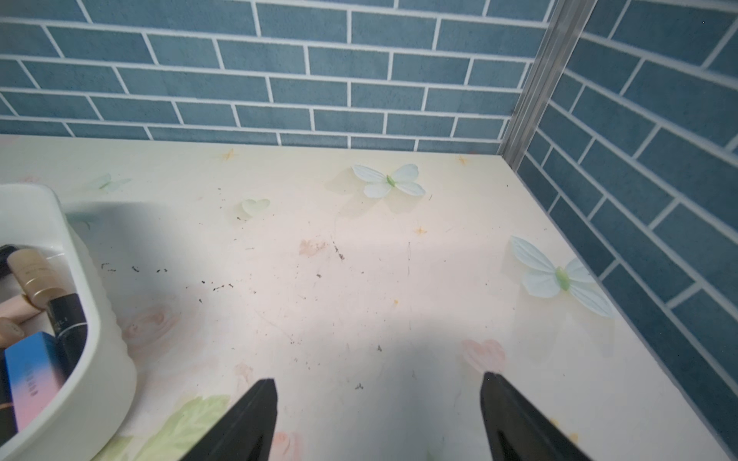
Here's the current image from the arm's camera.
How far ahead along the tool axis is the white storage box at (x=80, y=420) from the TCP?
approx. 2.1 cm
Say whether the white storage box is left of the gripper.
yes
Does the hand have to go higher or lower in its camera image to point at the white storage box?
down
